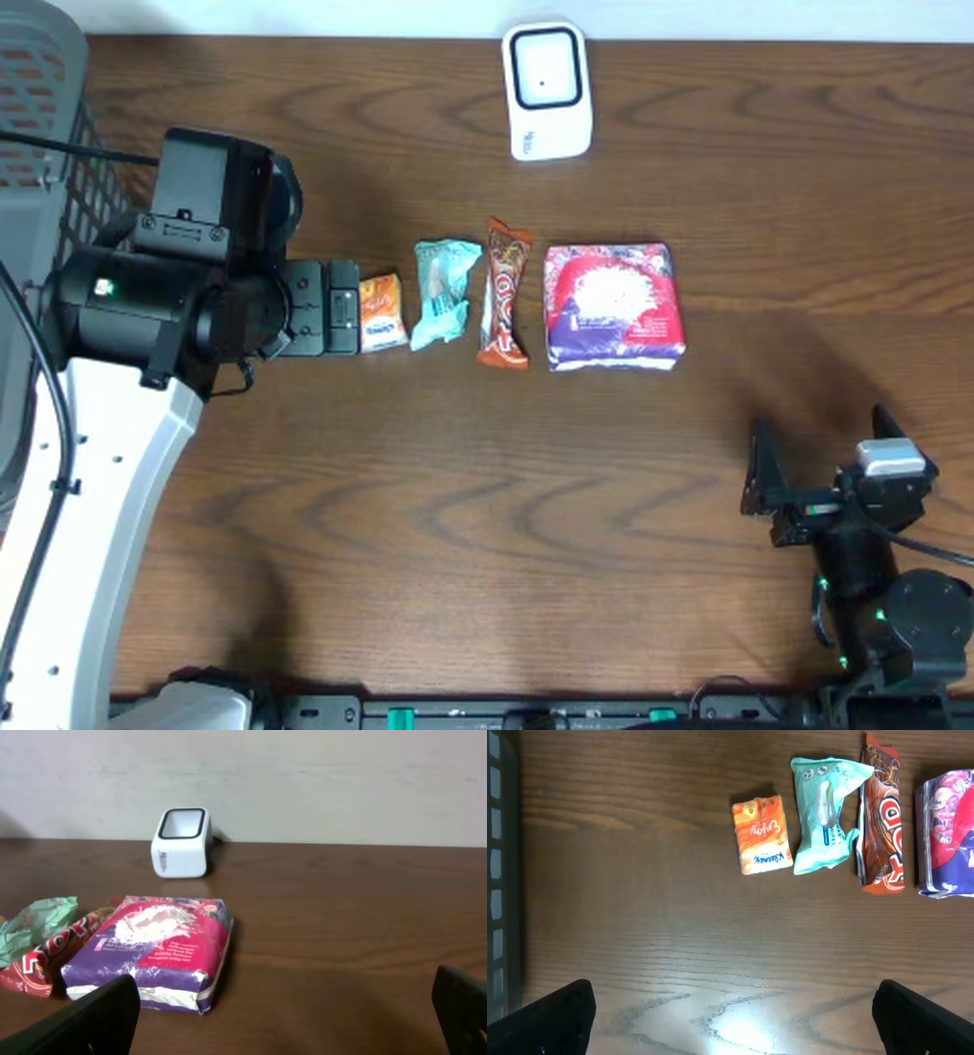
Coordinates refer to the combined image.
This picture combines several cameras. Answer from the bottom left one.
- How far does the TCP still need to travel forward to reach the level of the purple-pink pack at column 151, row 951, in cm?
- 14 cm
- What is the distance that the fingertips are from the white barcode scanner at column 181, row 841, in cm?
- 42 cm
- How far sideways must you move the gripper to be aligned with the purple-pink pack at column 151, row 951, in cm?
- left: 12 cm
